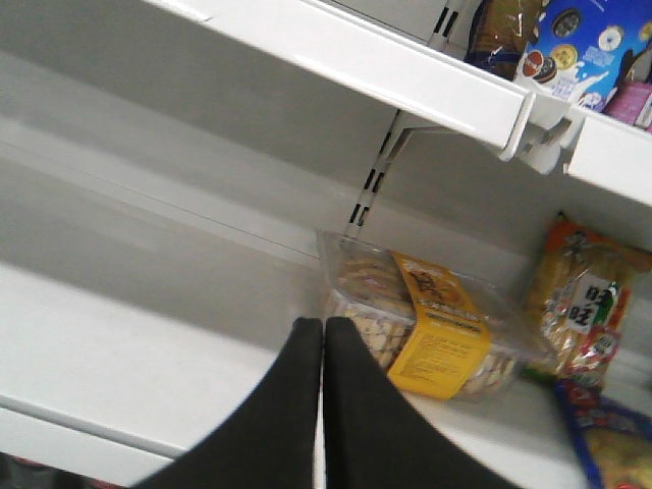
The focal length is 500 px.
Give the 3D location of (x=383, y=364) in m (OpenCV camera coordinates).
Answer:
(0.053, 0.127, 0.474)

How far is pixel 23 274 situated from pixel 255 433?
46.8cm

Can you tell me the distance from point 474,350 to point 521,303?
9.67 inches

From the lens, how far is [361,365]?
93 mm

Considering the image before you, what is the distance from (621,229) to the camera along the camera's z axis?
63.9 cm

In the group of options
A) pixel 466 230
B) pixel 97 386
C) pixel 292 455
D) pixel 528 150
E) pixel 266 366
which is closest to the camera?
pixel 292 455

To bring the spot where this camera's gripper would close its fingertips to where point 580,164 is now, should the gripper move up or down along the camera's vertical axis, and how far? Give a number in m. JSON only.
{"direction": "up", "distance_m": 0.060}

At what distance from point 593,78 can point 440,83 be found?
6.44 inches

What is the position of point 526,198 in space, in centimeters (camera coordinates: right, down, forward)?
(24.7, -3.9, 62.7)

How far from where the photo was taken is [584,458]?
482 millimetres

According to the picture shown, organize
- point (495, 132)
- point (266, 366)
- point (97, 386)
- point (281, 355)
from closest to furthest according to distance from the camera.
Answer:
point (281, 355) → point (495, 132) → point (97, 386) → point (266, 366)

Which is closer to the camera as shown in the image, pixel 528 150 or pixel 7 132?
pixel 528 150

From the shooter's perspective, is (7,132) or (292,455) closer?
(292,455)

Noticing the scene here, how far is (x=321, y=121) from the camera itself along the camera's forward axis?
23.89 inches

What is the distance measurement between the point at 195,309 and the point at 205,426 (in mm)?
148

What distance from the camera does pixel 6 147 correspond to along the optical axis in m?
0.639

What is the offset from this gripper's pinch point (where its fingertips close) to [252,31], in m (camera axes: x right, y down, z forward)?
(-0.035, -0.124, 0.118)

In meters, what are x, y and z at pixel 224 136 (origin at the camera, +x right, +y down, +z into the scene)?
(-0.126, -0.115, 0.619)

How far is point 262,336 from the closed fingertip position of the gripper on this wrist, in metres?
0.389

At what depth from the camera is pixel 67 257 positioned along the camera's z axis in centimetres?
50.5

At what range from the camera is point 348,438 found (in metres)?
0.070

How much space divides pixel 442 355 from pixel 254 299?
8.31 inches

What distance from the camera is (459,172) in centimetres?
61.9

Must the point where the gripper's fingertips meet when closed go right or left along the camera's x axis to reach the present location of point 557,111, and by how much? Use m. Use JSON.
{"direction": "right", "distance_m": 0.110}

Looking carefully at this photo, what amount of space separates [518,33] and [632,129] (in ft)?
0.861

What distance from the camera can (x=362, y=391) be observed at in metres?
0.083

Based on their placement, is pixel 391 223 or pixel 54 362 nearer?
pixel 54 362
